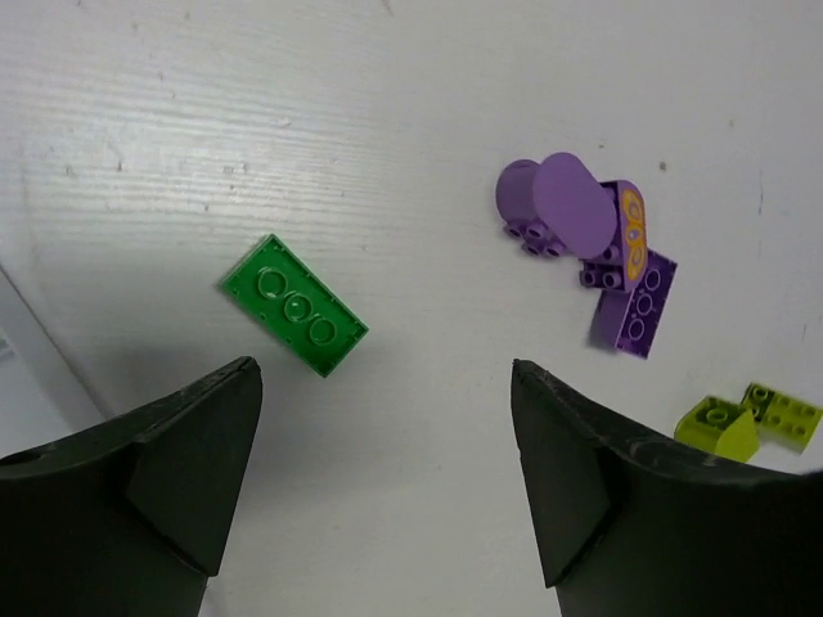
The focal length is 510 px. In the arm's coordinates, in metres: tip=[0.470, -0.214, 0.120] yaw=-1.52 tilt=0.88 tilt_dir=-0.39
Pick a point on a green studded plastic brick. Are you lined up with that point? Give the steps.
Green studded plastic brick: pixel (270, 283)
Where the gripper would land, going straight down: (299, 330)
Offset right in the image ≈ -0.012 m
Offset up in the image ≈ 0.022 m
Image right, in the arm's axes = (cos(yaw), sin(yaw)) = (cos(-1.52), sin(-1.52)) = (0.051, -0.999)
Image up, in the arm's axes = (-sin(yaw), cos(yaw)) = (0.999, 0.051)
Move = offset right × image right + offset up × image up = -0.012 × (0.051, -0.999) + 0.022 × (0.999, 0.051) = (0.021, 0.013) m
Goal = tip + move = (0.470, -0.214) + (0.021, 0.013) = (0.491, -0.201) m
Length of the move = √(0.021² + 0.013²) = 0.025 m
Lined up (within 0.02 m)? 0.025 ≥ 0.02, so no
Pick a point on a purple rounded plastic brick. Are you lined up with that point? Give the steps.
Purple rounded plastic brick: pixel (572, 205)
Where the gripper would land, going straight down: (299, 330)
Offset right in the image ≈ 0.136 m
Offset up in the image ≈ 0.060 m
Image right, in the arm's axes = (cos(yaw), sin(yaw)) = (cos(-1.52), sin(-1.52)) = (0.051, -0.999)
Image up, in the arm's axes = (-sin(yaw), cos(yaw)) = (0.999, 0.051)
Move = offset right × image right + offset up × image up = 0.136 × (0.051, -0.999) + 0.060 × (0.999, 0.051) = (0.067, -0.133) m
Goal = tip + move = (0.470, -0.214) + (0.067, -0.133) = (0.537, -0.347) m
Length of the move = √(0.067² + (-0.133)²) = 0.149 m
Lined up (within 0.02 m)? 0.149 ≥ 0.02, so no
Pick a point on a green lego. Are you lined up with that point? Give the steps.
Green lego: pixel (718, 427)
Where the gripper would land, going straight down: (299, 330)
Offset right in the image ≈ 0.294 m
Offset up in the image ≈ -0.086 m
Image right, in the arm's axes = (cos(yaw), sin(yaw)) = (cos(-1.52), sin(-1.52)) = (0.051, -0.999)
Image up, in the arm's axes = (-sin(yaw), cos(yaw)) = (0.999, 0.051)
Move = offset right × image right + offset up × image up = 0.294 × (0.051, -0.999) + (-0.086) × (0.999, 0.051) = (-0.071, -0.298) m
Goal = tip + move = (0.470, -0.214) + (-0.071, -0.298) = (0.399, -0.512) m
Length of the move = √((-0.071)² + (-0.298)²) = 0.306 m
Lined up (within 0.02 m)? 0.306 ≥ 0.02, so no
